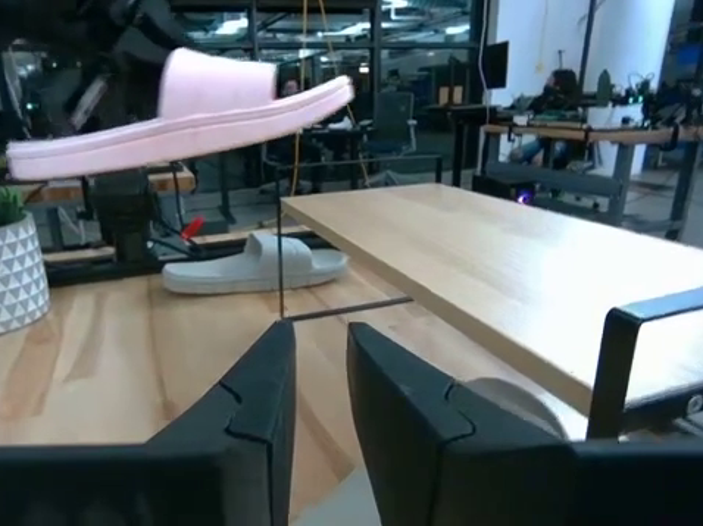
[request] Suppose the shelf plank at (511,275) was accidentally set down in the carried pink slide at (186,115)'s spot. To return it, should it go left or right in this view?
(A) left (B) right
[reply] (B) right
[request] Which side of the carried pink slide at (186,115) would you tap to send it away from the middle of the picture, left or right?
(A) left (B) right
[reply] (B) right
